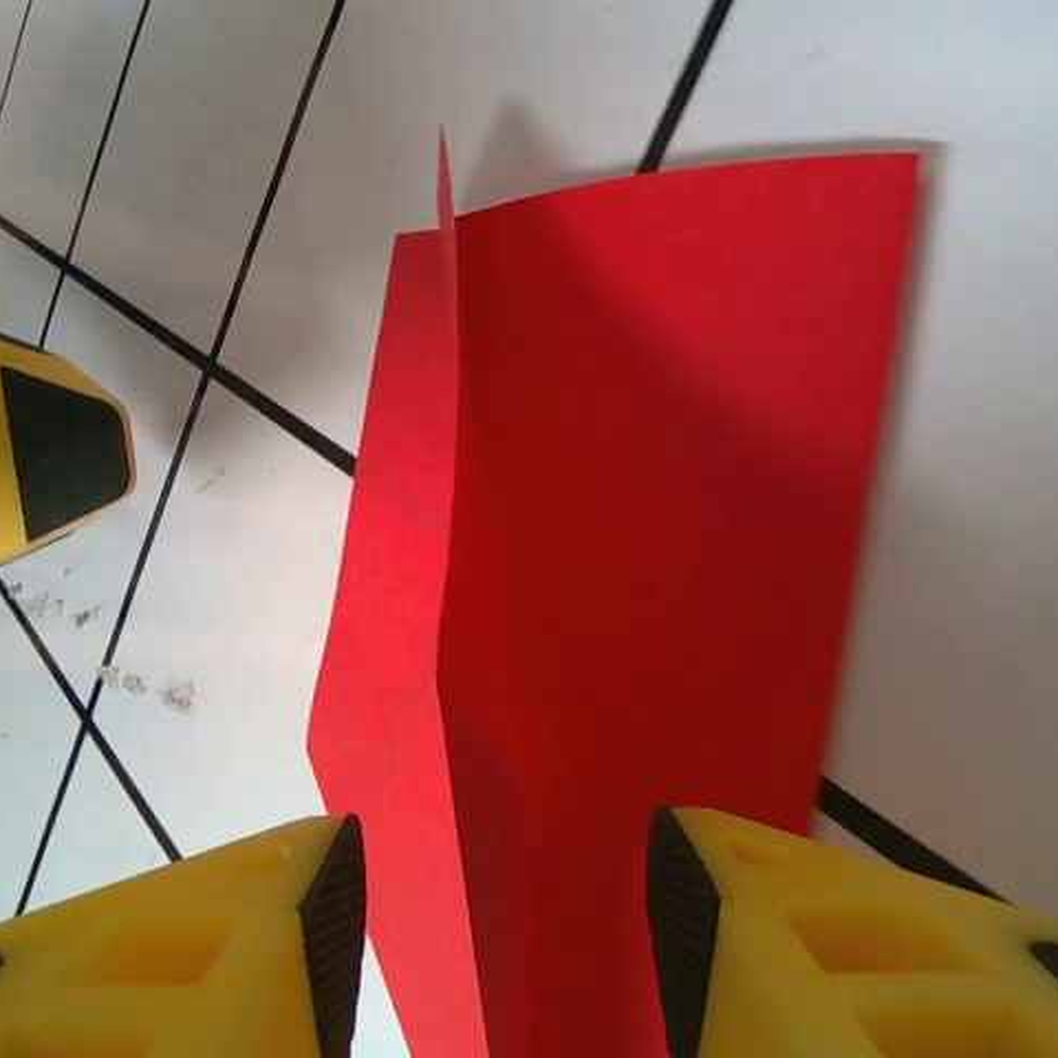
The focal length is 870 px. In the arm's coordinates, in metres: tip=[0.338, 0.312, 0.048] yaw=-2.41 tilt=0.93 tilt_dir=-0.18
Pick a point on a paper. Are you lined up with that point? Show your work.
Paper: pixel (666, 486)
Spot straight below the gripper: (661, 830)
Error right in the picture ≈ 0.005 m
Error up in the picture ≈ 0.048 m
Picture right, in the arm's axes = (cos(yaw), sin(yaw)) = (cos(-2.41), sin(-2.41)) = (-0.744, -0.668)
Picture up, in the arm's axes = (-sin(yaw), cos(yaw)) = (0.668, -0.744)
Move = error right * picture right + error up * picture up = 0.005 * (-0.744, -0.668) + 0.048 * (0.668, -0.744) = (0.028, -0.039) m
New position = tip + move = (0.338, 0.312) + (0.028, -0.039) = (0.366, 0.273) m
Distance to move = sqrt(0.028^2 + (-0.039)^2) = 0.048 m
Lined up (within 0.02 m)? 0.048 >= 0.02, so no
